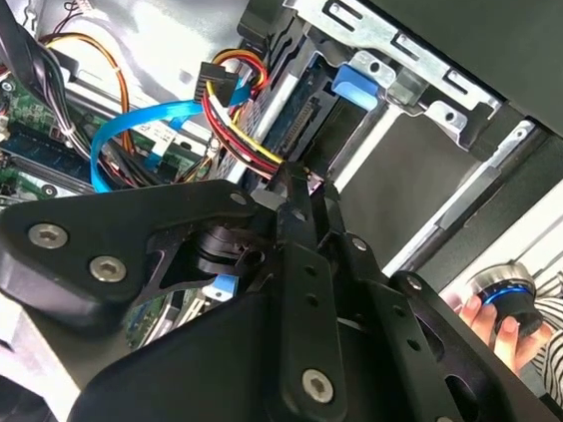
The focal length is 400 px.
sensor-to-board @ 31,111 distance (millimeters) = 280
estimated 3D distance, the board @ 31,111 to the spot at pixel 75,418 (millimeters) = 293
the spot at pixel 75,418 camera depth (millimeters) = 50
camera-to-spot at pixel 362,245 distance (millimeters) = 126
distance from camera to the spot at pixel 518,65 (millimeters) = 125
distance camera to the spot at pixel 59,223 (millimeters) = 72
the spot at pixel 22,49 depth from viewpoint (millimeters) = 167
farther one between the spot at pixel 294,333 and the spot at pixel 188,269 = spot at pixel 188,269
